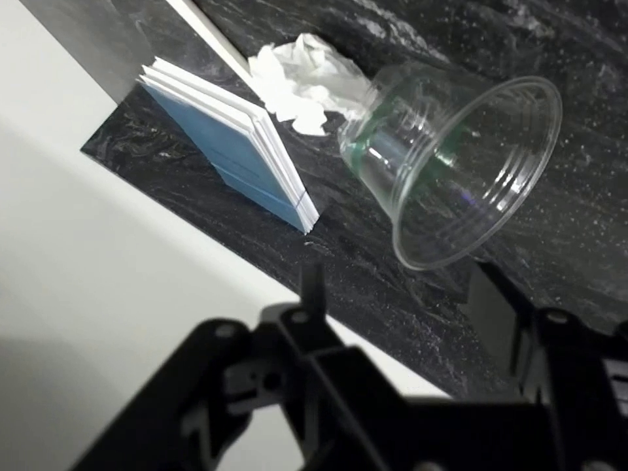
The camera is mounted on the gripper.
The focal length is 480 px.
How far does the spot at (565, 202) lie from the point of view of this shot?
A) 51 centimeters
B) 28 centimeters
C) 16 centimeters
D) 9 centimeters
B
Estimate the distance between the camera and the spot at (142, 37).
A) 46 centimeters
B) 90 centimeters
A
Estimate, in the real 3D scene, the distance from the spot at (512, 301) to the spot at (314, 256).
A) 34 centimeters
B) 48 centimeters
C) 69 centimeters
B
